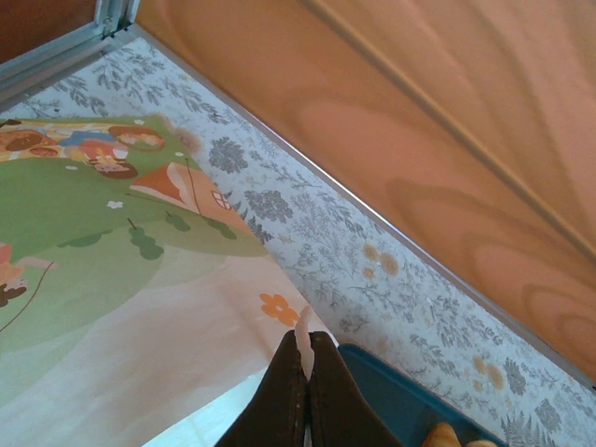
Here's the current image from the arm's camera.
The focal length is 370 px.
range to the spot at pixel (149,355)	20.0 centimeters.
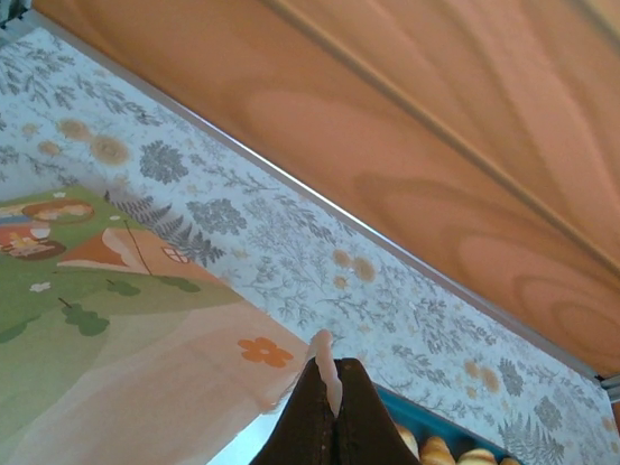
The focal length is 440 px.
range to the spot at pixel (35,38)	50.6 centimeters.
